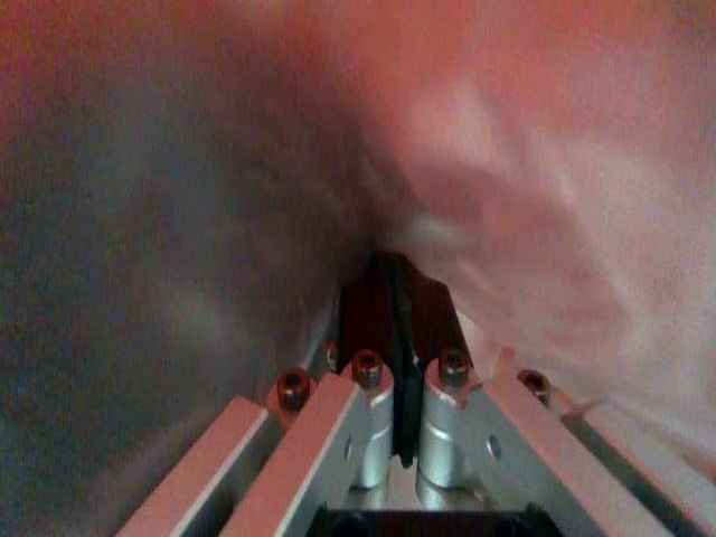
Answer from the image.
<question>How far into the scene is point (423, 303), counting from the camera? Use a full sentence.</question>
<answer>From the lens, point (423, 303) is about 11.5 cm away.</answer>
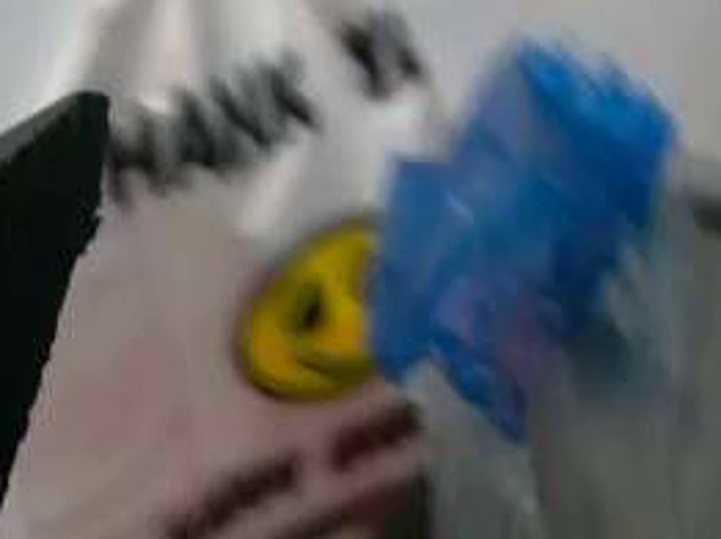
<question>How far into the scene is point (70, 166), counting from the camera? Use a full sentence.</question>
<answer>From the lens, point (70, 166) is about 11.4 cm away.</answer>
